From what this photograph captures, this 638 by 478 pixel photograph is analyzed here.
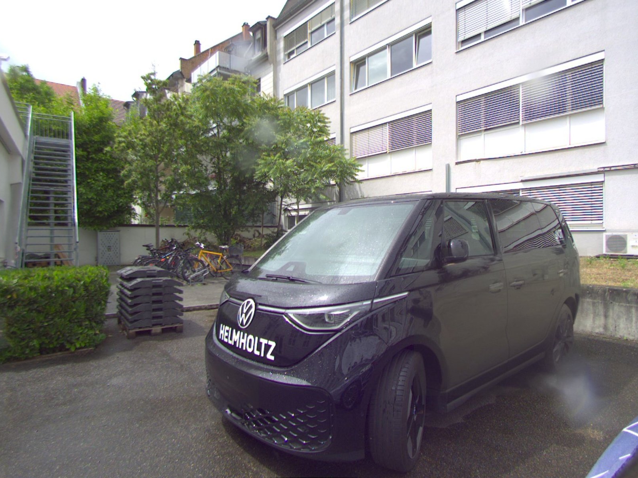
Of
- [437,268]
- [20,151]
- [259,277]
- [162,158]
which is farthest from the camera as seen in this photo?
[162,158]

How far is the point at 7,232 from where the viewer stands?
414 inches

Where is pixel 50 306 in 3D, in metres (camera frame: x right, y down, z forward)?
(-3.35, 0.81, 4.93)

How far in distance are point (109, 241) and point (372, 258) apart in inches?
594

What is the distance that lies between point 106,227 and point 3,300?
12.9 metres

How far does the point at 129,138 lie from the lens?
42.3 feet

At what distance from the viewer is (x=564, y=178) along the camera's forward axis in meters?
10.9

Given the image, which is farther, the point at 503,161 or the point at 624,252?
the point at 503,161

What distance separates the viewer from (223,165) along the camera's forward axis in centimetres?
1465

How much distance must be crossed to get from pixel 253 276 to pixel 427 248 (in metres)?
2.62

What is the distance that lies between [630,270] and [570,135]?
16.3ft

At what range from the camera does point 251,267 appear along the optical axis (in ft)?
12.6

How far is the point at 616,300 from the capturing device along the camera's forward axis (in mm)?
5580

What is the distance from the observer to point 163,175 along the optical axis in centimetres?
1352

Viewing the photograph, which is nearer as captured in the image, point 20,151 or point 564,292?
point 564,292

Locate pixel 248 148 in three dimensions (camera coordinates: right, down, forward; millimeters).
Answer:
(-2646, -3283, 14851)

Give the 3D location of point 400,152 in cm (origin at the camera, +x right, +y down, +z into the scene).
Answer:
(324, -327, 1559)

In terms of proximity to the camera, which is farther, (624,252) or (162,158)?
(162,158)

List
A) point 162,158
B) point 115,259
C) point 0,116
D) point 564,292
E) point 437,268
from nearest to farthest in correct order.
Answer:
point 437,268
point 564,292
point 0,116
point 162,158
point 115,259

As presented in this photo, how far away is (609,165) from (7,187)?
15.8 meters

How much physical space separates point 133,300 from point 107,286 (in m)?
0.42

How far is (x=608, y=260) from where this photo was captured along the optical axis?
9.08 metres

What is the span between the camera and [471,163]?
13.1m
